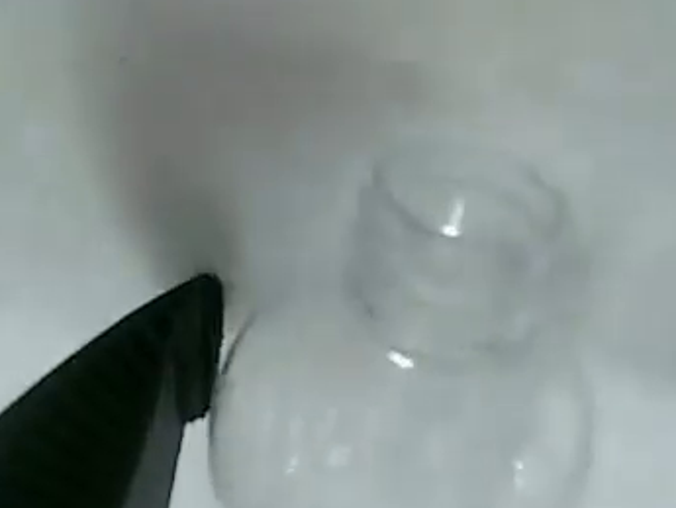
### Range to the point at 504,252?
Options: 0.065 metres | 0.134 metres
0.134 metres

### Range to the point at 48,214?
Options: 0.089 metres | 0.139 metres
0.139 metres

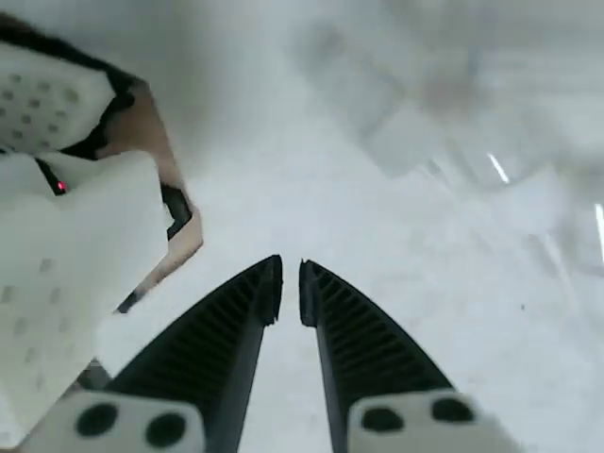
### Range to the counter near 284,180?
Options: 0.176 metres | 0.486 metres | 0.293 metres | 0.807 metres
0.176 metres

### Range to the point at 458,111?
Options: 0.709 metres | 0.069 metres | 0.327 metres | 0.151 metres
0.151 metres

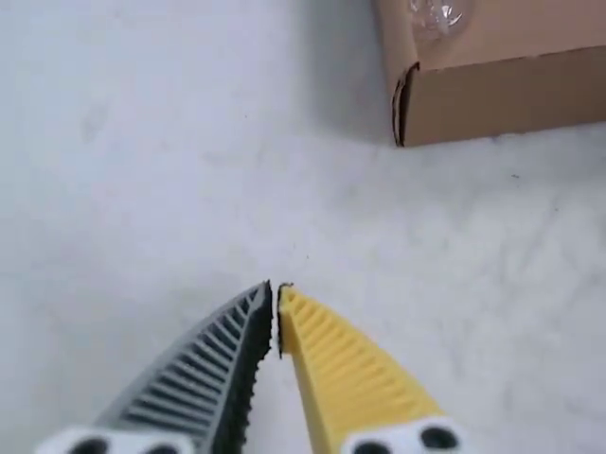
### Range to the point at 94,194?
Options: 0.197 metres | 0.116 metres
0.197 metres

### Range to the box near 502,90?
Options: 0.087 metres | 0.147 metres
0.147 metres

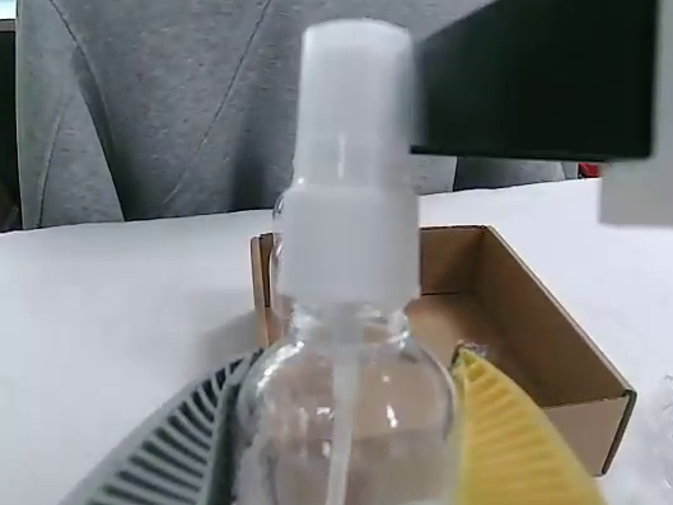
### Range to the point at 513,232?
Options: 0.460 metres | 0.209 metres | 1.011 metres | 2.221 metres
0.460 metres

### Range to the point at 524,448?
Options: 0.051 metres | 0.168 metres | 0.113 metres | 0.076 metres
0.113 metres

